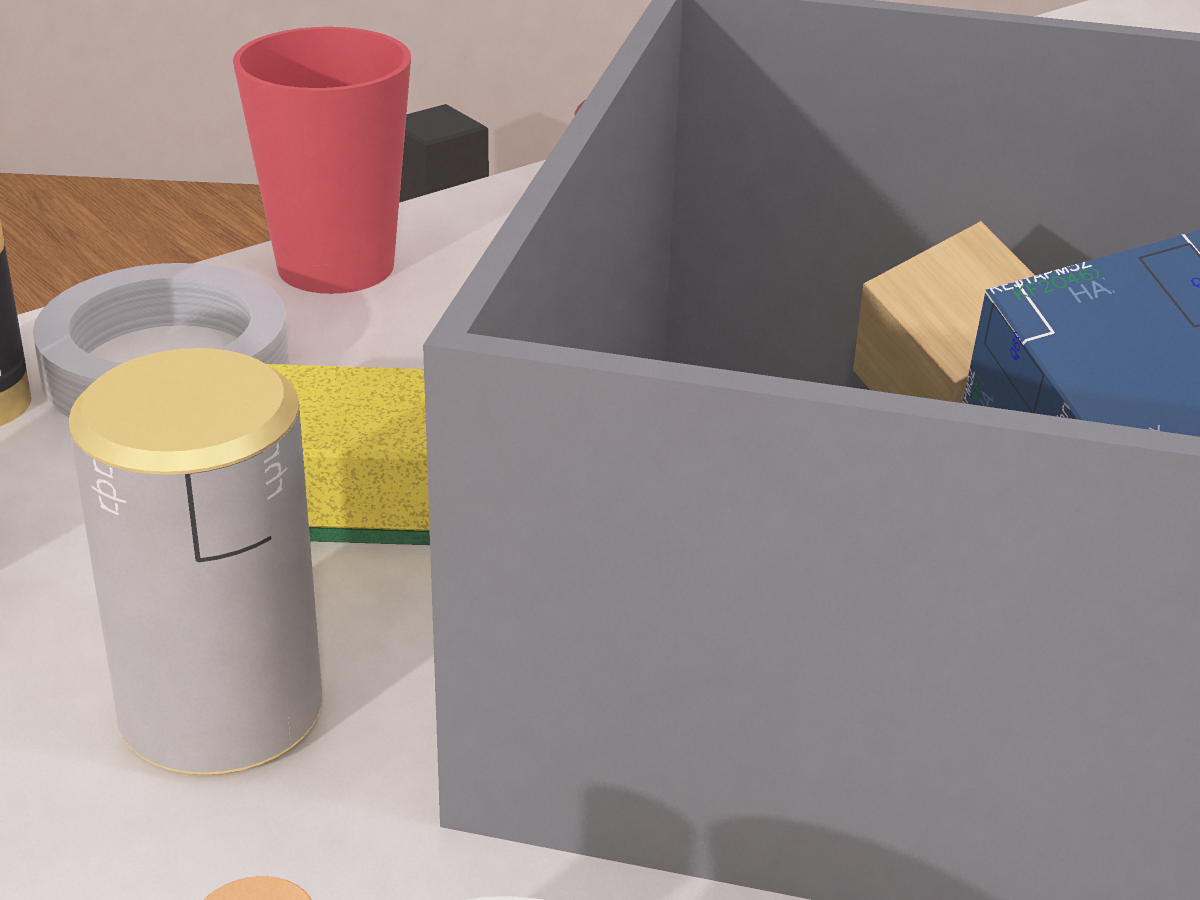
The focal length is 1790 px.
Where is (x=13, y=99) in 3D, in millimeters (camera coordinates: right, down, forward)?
(-1005, -601, 3074)

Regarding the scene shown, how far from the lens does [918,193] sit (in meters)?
0.71

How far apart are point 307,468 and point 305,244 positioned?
0.647 feet

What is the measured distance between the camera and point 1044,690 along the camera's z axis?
468 mm

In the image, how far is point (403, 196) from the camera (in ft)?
8.46

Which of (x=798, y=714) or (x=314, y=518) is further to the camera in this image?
(x=314, y=518)

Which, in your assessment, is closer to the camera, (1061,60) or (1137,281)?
(1137,281)

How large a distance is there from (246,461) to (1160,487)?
0.25 meters

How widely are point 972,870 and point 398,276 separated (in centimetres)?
44.7

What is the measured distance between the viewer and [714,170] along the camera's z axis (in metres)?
0.73

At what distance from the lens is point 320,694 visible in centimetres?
58.6

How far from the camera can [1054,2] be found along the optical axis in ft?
9.45

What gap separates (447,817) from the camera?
1.793 ft

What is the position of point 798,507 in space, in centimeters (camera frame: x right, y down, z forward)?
(5.0, 1.5, 45.6)

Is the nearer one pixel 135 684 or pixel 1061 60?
pixel 135 684

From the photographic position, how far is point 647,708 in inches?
19.84

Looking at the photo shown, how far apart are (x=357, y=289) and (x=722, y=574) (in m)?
0.41
